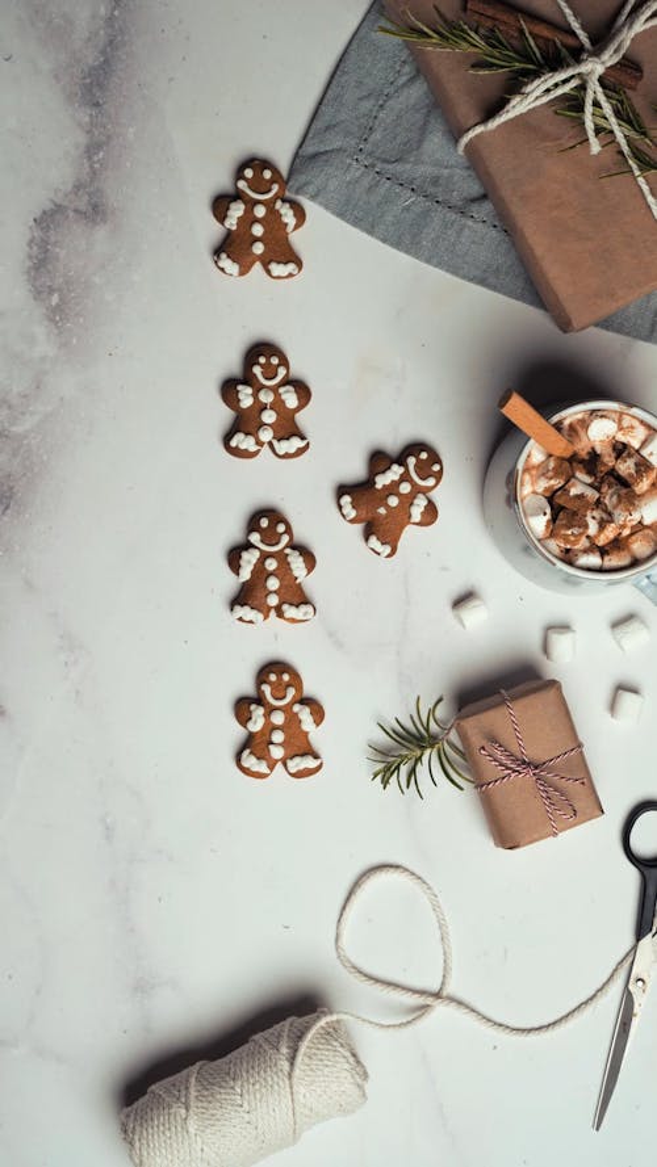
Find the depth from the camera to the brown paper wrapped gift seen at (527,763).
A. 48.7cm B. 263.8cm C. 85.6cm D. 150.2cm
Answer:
C. 85.6cm
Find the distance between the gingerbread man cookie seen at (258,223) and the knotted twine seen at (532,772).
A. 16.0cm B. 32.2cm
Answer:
B. 32.2cm
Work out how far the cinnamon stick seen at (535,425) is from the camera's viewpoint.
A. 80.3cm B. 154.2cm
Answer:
A. 80.3cm
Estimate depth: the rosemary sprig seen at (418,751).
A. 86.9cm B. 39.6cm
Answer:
A. 86.9cm
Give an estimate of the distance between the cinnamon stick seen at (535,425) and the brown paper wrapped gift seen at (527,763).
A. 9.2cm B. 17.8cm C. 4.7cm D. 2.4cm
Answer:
B. 17.8cm
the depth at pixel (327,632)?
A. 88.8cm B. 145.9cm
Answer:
A. 88.8cm
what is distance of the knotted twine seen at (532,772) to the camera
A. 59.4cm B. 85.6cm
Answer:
B. 85.6cm
